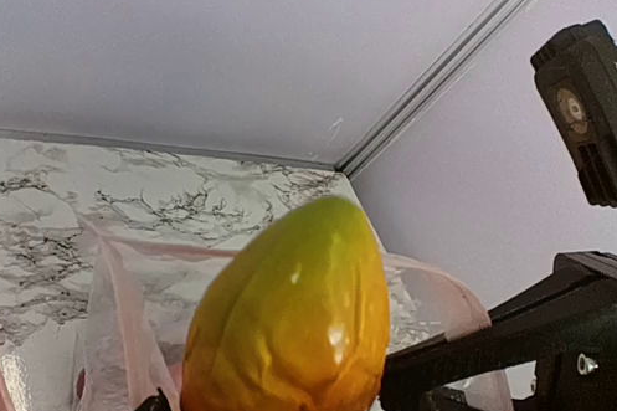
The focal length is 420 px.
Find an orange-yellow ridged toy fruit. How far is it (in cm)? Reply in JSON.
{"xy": [287, 352], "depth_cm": 7.4}
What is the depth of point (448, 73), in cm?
64.9
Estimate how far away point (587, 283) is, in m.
0.109
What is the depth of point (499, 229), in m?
0.590
